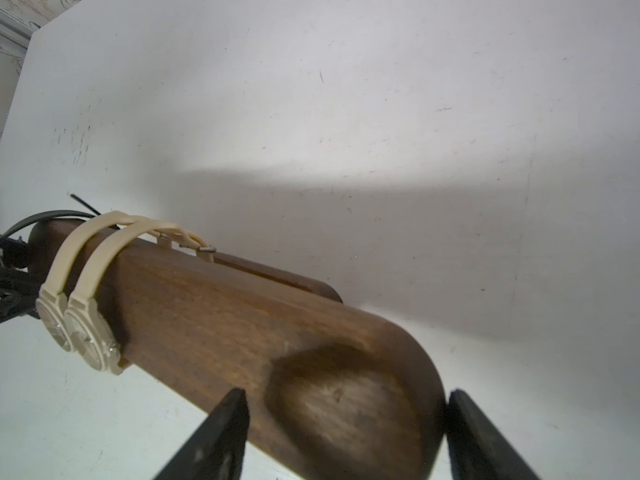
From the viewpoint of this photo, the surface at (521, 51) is 0.162 m away.
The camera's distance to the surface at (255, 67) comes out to 0.269 m.
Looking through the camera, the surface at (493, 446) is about 0.070 m away.
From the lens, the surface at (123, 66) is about 0.392 m away.
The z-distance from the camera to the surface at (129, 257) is 0.149 m.
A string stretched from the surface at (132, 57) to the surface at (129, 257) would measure 0.344 m.
